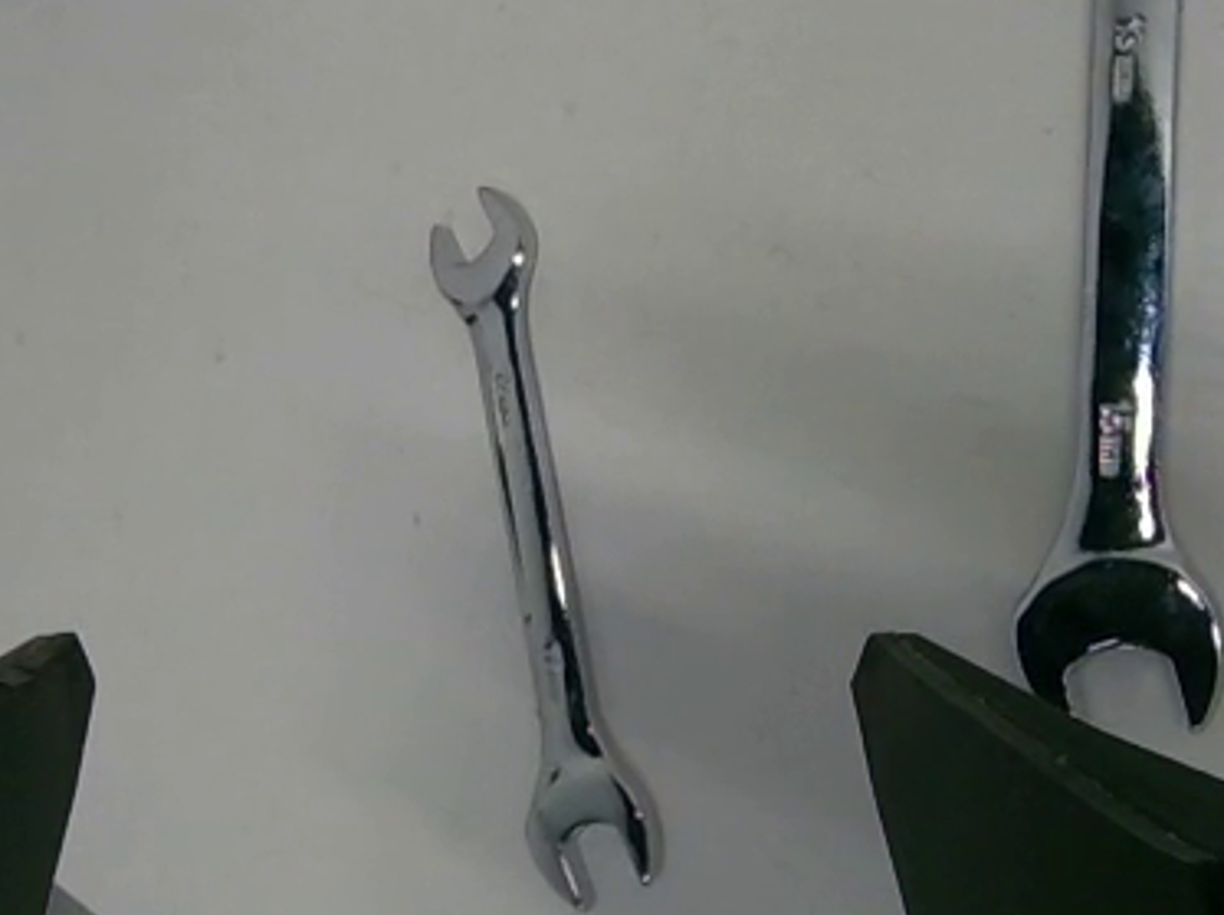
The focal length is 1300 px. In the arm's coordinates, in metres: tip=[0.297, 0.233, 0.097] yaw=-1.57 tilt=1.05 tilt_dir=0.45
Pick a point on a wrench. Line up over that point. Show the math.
Wrench: at (1114, 585)
Going straight down, the gripper lands at: (835, 611)
Offset right in the picture ≈ 0.047 m
Offset up in the picture ≈ 0.005 m
Picture right, in the arm's axes = (cos(yaw), sin(yaw)) = (cos(-1.57), sin(-1.57)) = (0.001, -1.000)
Picture up, in the arm's axes = (-sin(yaw), cos(yaw)) = (1.000, 0.001)
Move = offset right × picture right + offset up × picture up = 0.047 × (0.001, -1.000) + 0.005 × (1.000, 0.001) = (0.005, -0.047) m
Target = tip + move = (0.297, 0.233) + (0.005, -0.047) = (0.302, 0.186) m
Distance to move = √(0.005² + (-0.047)²) = 0.047 m
Already lined up (within 0.02 m)? 0.047 ≥ 0.02, so no
